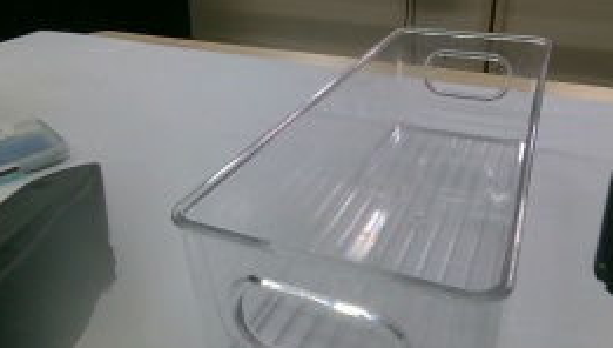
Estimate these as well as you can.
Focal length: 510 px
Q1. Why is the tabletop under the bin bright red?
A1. It isn't red; it's pale grey or white.

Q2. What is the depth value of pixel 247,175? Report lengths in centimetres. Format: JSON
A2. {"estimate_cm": 18.9}

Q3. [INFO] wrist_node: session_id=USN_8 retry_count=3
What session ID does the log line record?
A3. USN_8

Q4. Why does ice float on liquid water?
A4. Ice is less dense than liquid water because water expands as it freezes.

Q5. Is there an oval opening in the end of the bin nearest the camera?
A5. Yes, there is.

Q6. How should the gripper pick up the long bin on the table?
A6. Grip it gently by a rim or a handle opening and keep it level while lifting.

